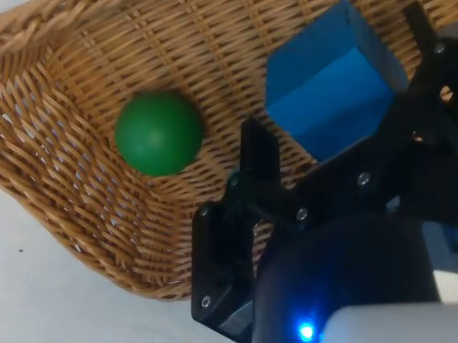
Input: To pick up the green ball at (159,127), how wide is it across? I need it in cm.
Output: It measures about 4.3 centimetres.
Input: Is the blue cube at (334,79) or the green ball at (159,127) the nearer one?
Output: The blue cube is nearer.
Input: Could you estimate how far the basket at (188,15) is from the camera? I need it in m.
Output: Around 0.257 metres.
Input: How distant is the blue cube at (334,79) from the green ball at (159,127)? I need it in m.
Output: About 0.091 metres.
